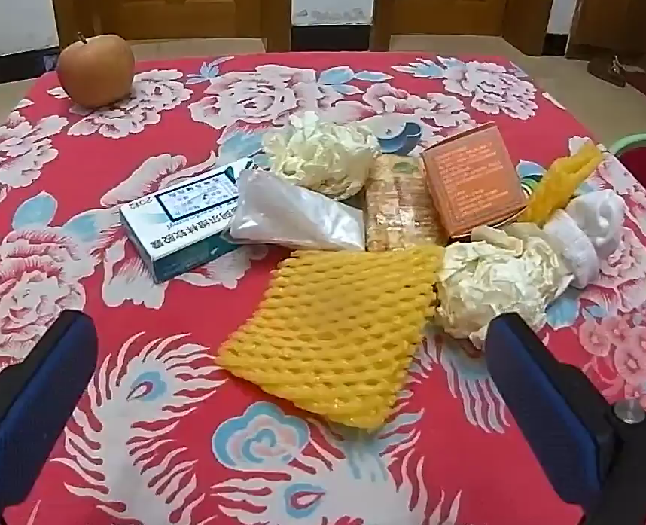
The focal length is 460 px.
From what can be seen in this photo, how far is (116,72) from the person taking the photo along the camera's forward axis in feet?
1.113

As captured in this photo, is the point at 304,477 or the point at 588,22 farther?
the point at 588,22

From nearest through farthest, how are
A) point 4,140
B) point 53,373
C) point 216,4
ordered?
point 53,373 < point 4,140 < point 216,4

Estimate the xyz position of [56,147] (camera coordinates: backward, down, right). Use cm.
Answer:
(-31.5, -8.4, -21.1)

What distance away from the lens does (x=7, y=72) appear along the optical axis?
1530 mm

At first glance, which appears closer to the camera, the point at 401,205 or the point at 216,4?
the point at 401,205

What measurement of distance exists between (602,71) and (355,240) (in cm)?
239.8

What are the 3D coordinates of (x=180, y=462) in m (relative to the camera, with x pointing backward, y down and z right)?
(-0.168, 0.082, -0.055)

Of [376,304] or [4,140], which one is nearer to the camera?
[376,304]

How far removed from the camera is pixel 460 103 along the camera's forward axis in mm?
398

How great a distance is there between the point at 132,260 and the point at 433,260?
0.522 ft

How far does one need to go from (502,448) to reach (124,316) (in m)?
0.186

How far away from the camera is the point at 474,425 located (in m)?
0.188

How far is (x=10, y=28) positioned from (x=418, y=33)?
193.5cm

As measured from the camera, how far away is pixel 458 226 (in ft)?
0.738

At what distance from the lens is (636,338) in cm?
22.0

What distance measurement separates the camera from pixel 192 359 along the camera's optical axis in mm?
203

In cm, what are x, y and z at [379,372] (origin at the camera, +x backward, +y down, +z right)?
(-17.6, 4.3, 2.2)

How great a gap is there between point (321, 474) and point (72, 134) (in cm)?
31.8

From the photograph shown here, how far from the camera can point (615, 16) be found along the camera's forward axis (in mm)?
1933

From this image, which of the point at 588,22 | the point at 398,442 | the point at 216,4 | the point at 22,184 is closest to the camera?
the point at 398,442

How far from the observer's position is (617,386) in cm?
20.0

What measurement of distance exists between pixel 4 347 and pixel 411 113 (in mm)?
346
